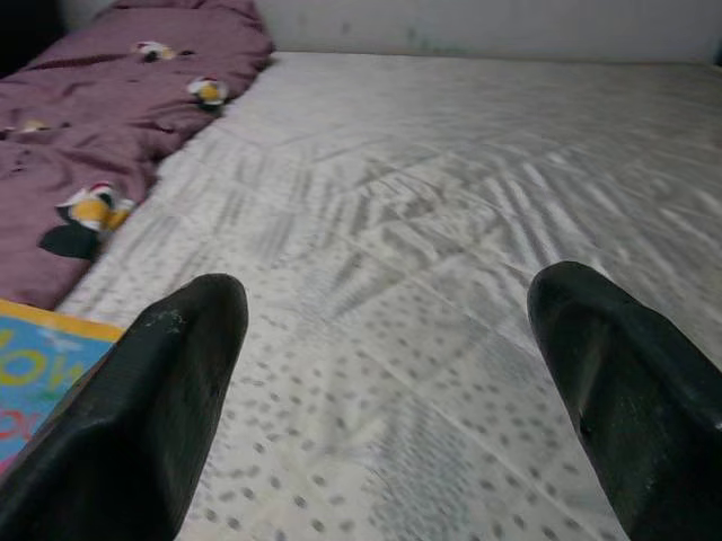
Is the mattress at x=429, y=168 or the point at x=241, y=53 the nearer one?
mattress at x=429, y=168
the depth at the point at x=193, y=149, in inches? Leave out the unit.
27.4
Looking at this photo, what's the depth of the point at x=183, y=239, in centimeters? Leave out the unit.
49.6
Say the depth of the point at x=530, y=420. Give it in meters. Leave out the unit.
0.316
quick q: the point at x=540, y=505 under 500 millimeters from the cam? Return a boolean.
true
